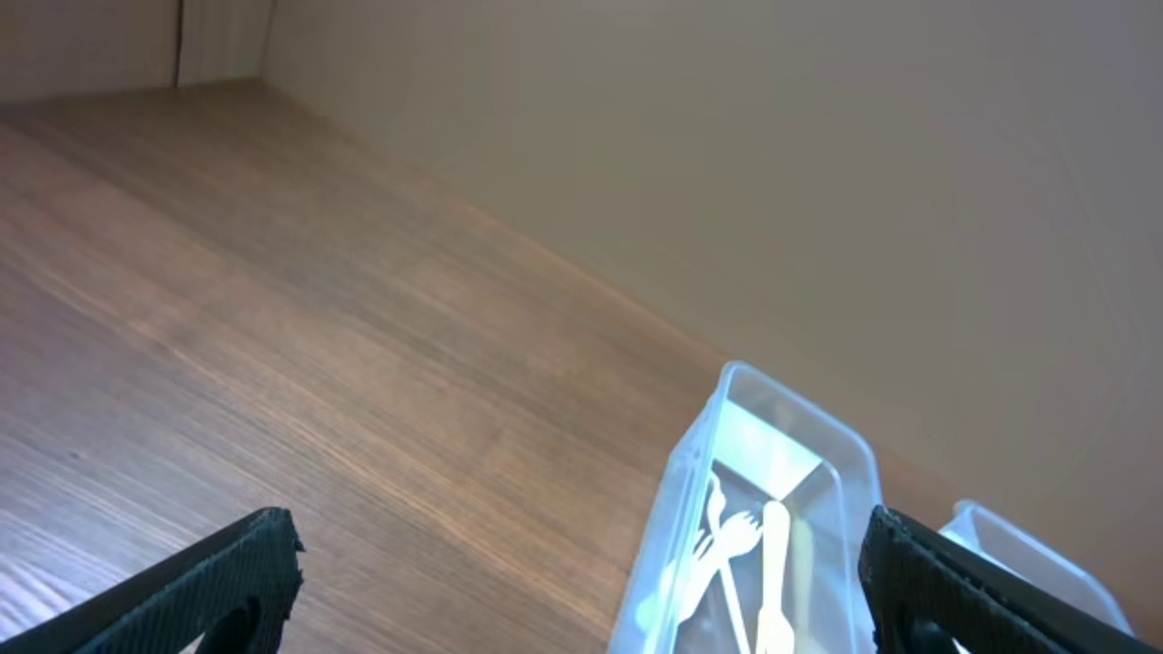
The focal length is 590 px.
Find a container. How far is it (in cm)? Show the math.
Location: (978, 529)
Edge pixels: (954, 516), (1118, 607)
Span in pixels = sqrt((1118 - 954)^2 + (607 - 516)^2) = 188 px
True span ≈ 13.5 cm
Distance = focal length * true span / span in pixels = 590 * 13.5 / 188 = 42.4 cm
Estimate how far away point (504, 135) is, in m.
0.622
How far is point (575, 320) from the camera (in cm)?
58.2
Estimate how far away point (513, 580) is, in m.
0.347
